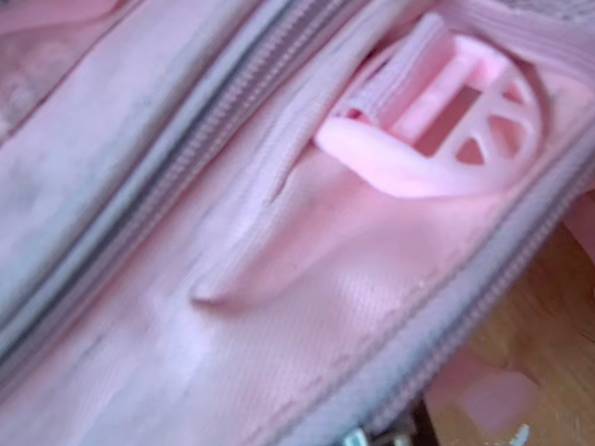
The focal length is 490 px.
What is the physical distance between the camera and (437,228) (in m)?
0.077

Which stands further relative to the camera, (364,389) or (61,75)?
(61,75)

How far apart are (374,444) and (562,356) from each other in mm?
216

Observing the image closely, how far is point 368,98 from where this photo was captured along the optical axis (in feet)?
0.263

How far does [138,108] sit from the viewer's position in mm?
85

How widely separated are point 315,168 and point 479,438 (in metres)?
0.211

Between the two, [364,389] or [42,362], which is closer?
[364,389]

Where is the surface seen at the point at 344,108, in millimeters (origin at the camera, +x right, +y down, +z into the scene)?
(8, -19, 82)

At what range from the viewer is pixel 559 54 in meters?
0.076

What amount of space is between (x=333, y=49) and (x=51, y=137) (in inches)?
1.97

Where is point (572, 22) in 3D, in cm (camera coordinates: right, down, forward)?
(4.9, -3.3, 7.7)

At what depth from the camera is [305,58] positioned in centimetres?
8.5

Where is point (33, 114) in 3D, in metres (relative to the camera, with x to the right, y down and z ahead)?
(-0.045, -0.019, 0.093)

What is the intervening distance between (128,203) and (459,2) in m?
0.066

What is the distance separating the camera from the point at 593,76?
0.075m

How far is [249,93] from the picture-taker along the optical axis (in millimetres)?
85

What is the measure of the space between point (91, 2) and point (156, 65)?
18 mm

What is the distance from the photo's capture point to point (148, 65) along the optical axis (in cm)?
8.7

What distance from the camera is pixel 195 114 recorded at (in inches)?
3.35
